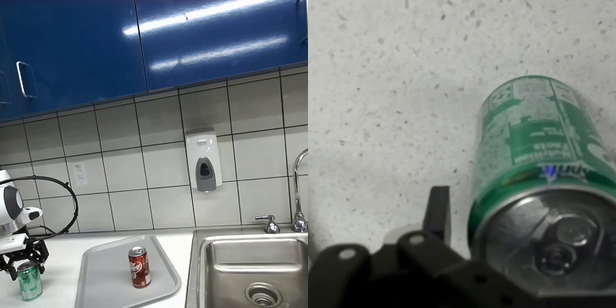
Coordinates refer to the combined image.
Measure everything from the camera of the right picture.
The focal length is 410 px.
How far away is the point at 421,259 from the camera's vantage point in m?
0.105

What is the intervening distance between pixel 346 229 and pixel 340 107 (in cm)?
8.2

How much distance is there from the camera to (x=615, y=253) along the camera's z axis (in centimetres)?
12.7

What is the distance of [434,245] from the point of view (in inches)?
4.41

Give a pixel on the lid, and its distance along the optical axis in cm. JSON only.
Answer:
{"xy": [525, 242], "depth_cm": 12.5}

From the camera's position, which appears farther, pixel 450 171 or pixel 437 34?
pixel 450 171

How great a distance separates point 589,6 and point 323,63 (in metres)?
0.132

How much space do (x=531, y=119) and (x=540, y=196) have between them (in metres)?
0.042

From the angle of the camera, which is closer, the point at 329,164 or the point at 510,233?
the point at 510,233

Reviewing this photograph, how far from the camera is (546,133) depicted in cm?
14.0

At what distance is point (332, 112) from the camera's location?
0.722 ft

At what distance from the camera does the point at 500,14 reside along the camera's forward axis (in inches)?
7.54

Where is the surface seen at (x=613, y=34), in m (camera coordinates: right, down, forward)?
(0.072, -0.057, 0.193)

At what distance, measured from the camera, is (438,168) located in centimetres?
23.2

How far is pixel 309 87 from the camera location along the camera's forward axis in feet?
0.704

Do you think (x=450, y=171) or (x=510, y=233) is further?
(x=450, y=171)

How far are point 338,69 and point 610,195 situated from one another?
150 millimetres

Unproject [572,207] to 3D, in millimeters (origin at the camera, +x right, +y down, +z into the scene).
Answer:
(33, 16, 119)
